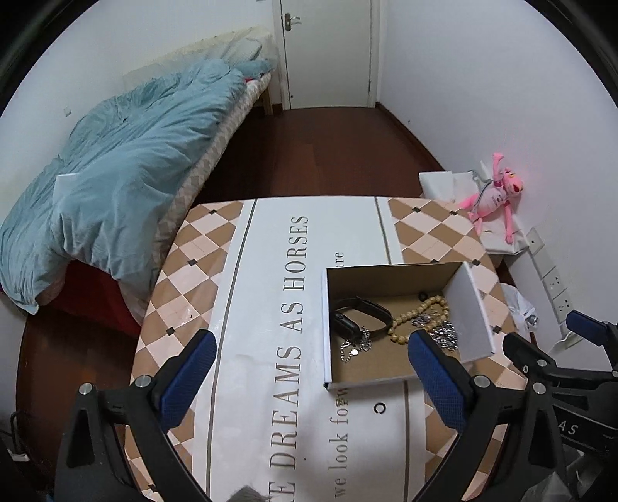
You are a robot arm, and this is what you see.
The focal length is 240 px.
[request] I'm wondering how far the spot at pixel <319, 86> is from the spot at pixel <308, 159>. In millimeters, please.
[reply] 1157
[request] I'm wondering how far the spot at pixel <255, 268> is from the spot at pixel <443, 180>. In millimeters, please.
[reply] 884
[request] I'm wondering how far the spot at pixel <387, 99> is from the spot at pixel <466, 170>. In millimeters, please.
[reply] 1288
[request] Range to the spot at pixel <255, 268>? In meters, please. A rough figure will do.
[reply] 0.34
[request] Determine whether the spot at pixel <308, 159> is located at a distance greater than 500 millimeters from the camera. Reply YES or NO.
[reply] YES
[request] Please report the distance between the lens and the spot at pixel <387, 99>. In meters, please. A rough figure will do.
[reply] 1.71
